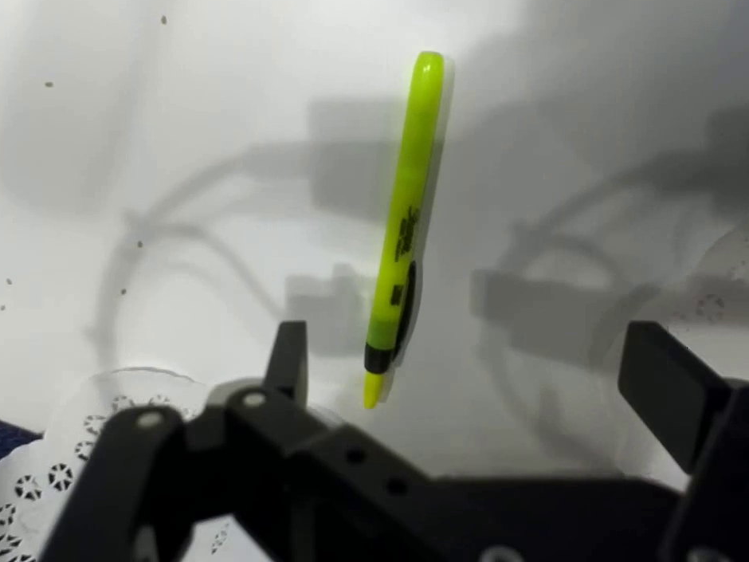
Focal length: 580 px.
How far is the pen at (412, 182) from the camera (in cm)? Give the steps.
Actual size ≈ 15.1 cm
Opposite edges: (373, 407), (435, 52)
Apparent size = √((435 − 373)² + (407 − 52)²) = 360 px
Distance = focal length × actual size / apparent size = 580 × 15.1 / 360 = 24.3 cm
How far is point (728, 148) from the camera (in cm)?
21.8
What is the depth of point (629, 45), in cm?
20.8
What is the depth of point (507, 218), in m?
0.23
